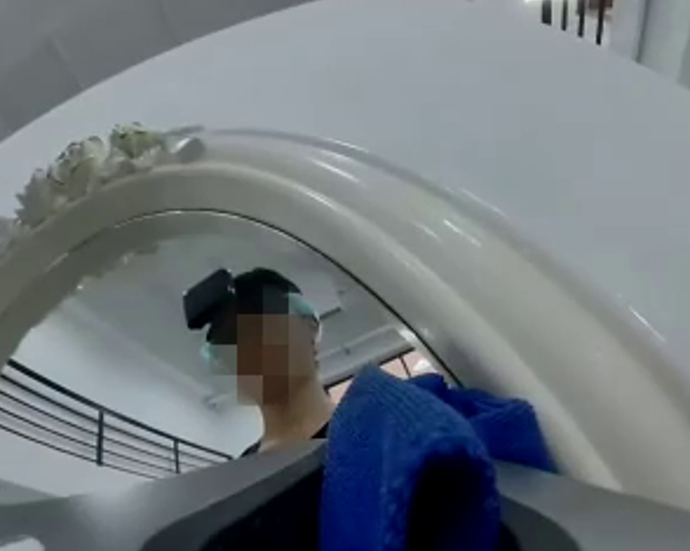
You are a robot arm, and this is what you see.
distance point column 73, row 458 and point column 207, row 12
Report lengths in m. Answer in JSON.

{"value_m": 4.890}

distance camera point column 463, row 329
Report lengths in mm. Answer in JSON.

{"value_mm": 104}

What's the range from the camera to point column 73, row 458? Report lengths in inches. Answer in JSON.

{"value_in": 124.2}

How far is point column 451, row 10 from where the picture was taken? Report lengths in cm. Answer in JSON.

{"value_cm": 38.4}

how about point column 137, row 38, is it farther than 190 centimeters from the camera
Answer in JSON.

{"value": true}

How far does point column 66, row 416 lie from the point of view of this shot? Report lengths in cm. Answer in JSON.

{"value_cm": 329.2}

